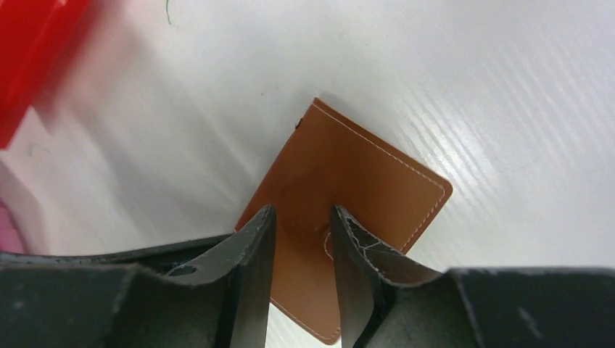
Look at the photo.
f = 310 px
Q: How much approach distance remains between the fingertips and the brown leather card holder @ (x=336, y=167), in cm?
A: 2.2 cm.
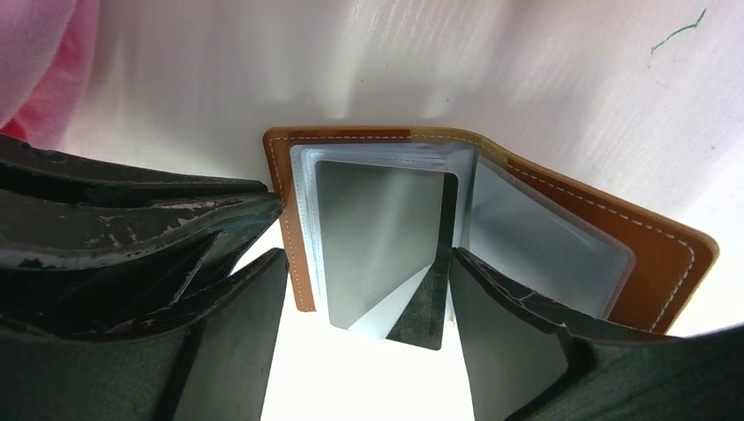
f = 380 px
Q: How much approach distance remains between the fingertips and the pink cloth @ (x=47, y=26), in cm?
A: 1.7 cm.
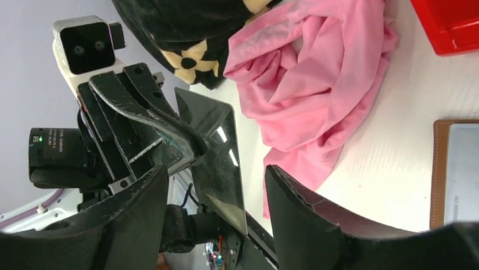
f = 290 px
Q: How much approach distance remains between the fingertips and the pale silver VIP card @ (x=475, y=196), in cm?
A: 2.9 cm.
